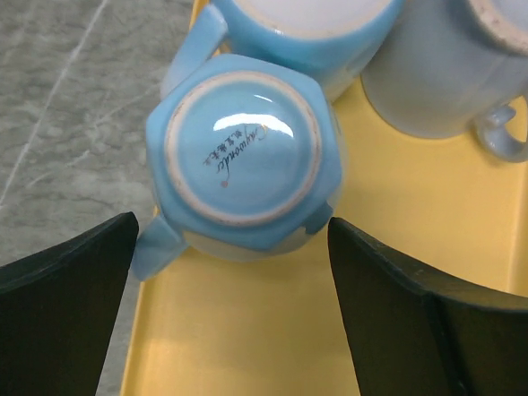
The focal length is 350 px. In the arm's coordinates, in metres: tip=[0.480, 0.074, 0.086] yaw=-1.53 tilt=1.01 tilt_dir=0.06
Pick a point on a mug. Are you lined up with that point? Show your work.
Mug: pixel (245, 141)
Where the gripper would land if lowered straight down: (231, 224)
Error right in the picture ≈ 0.007 m
Error up in the picture ≈ 0.025 m
Picture right, in the arm's axes = (cos(yaw), sin(yaw)) = (cos(-1.53), sin(-1.53)) = (0.041, -0.999)
Picture up, in the arm's axes = (-sin(yaw), cos(yaw)) = (0.999, 0.041)
Move = error right × picture right + error up × picture up = 0.007 × (0.041, -0.999) + 0.025 × (0.999, 0.041) = (0.025, -0.006) m
Goal = tip + move = (0.480, 0.074) + (0.025, -0.006) = (0.505, 0.068) m
Distance to move = √(0.025² + (-0.006)²) = 0.026 m
Lined up (within 0.02 m)? 0.026 ≥ 0.02, so no
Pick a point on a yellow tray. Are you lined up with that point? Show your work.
Yellow tray: pixel (223, 329)
Where the gripper would land if lowered straight down: (231, 224)
Error right in the picture ≈ -0.010 m
Error up in the picture ≈ -0.062 m
Picture right, in the arm's axes = (cos(yaw), sin(yaw)) = (cos(-1.53), sin(-1.53)) = (0.041, -0.999)
Picture up, in the arm's axes = (-sin(yaw), cos(yaw)) = (0.999, 0.041)
Move = error right × picture right + error up × picture up = -0.010 × (0.041, -0.999) + (-0.062) × (0.999, 0.041) = (-0.062, 0.007) m
Goal = tip + move = (0.480, 0.074) + (-0.062, 0.007) = (0.418, 0.081) m
Distance to move = √((-0.062)² + 0.007²) = 0.062 m
Lined up (within 0.02 m)? 0.062 ≥ 0.02, so no
